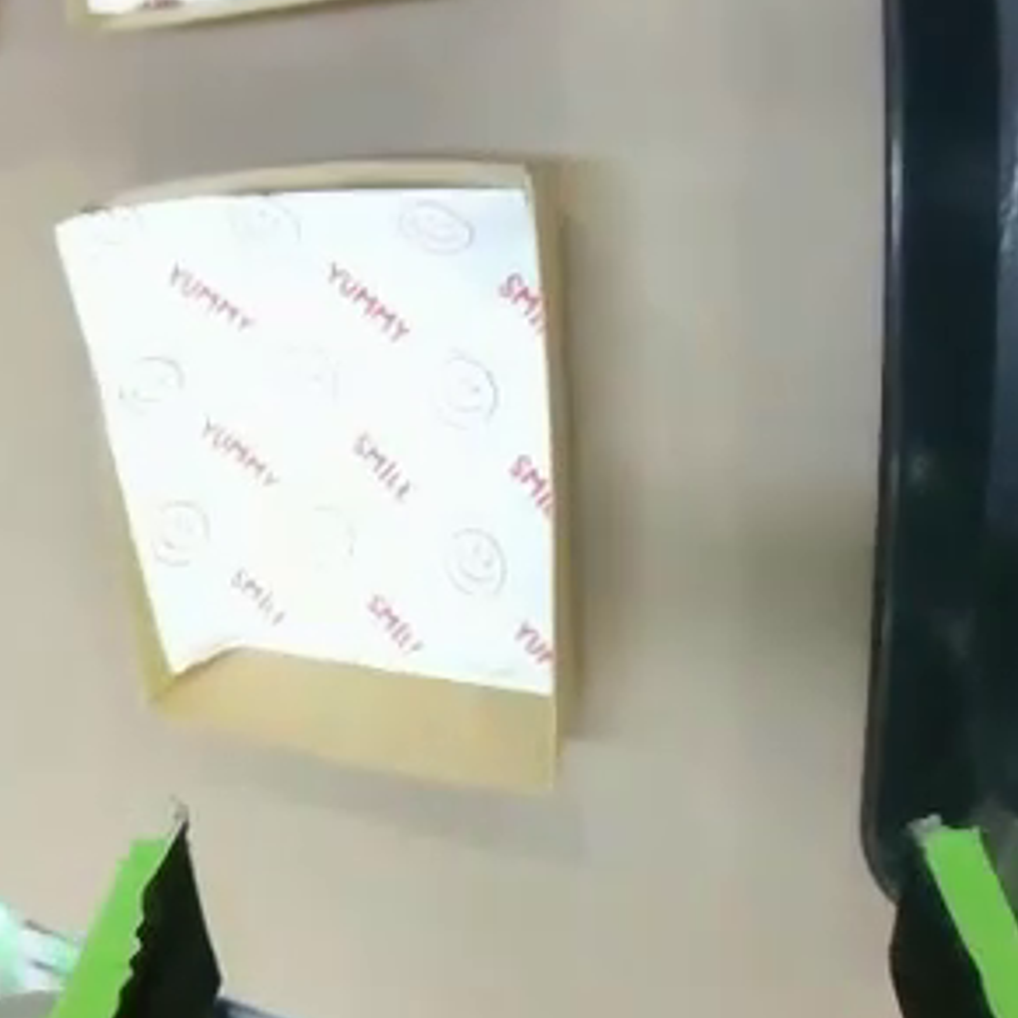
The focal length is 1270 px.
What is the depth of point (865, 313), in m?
0.26
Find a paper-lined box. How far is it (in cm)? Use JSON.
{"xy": [323, 351], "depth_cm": 31.6}
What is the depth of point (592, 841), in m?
0.33
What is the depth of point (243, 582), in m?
0.35
